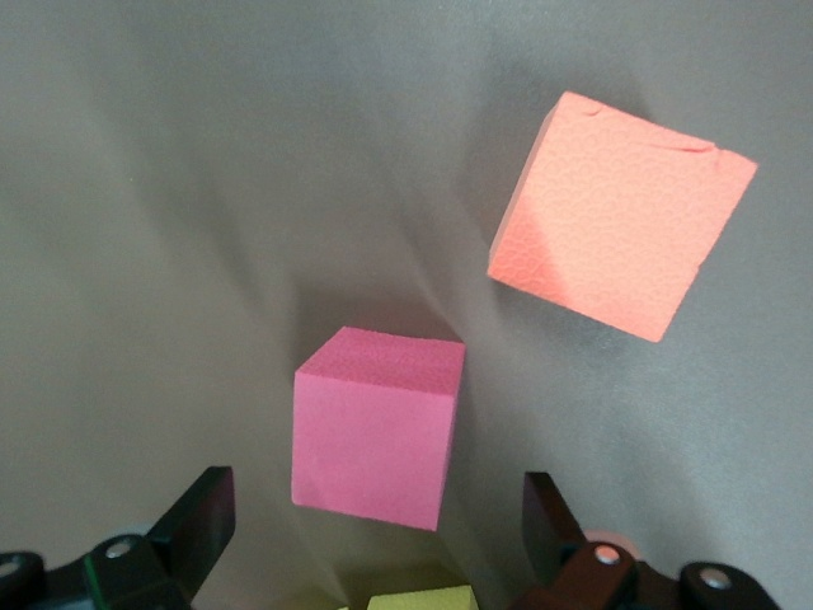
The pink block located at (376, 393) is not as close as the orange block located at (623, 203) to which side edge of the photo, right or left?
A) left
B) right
B) right
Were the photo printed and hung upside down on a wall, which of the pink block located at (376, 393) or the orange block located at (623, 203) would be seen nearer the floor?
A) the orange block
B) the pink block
A) the orange block
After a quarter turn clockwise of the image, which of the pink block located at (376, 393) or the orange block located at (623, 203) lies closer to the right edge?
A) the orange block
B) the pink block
A) the orange block
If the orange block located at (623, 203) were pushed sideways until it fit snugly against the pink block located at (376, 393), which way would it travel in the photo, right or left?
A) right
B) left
B) left
